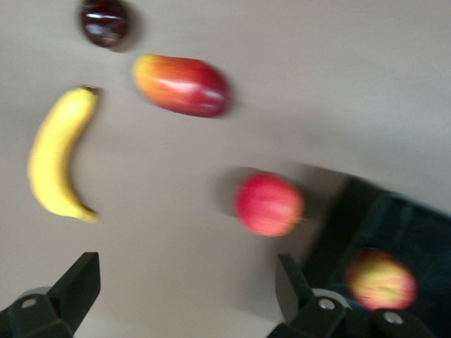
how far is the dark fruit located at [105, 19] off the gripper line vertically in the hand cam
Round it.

8 inches up

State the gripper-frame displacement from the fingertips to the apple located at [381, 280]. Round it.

9 inches to the right; 4 inches down; 8 inches forward

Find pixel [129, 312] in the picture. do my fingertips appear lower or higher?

higher

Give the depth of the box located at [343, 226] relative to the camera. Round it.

14 inches

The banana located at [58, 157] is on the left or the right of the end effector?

left

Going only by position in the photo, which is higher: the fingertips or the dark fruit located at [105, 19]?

the dark fruit located at [105, 19]

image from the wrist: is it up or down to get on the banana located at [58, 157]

up

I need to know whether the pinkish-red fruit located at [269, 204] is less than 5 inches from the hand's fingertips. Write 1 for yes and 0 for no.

0

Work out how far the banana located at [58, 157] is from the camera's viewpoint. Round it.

16 inches

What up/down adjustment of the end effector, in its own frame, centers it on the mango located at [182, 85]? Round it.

5 inches up

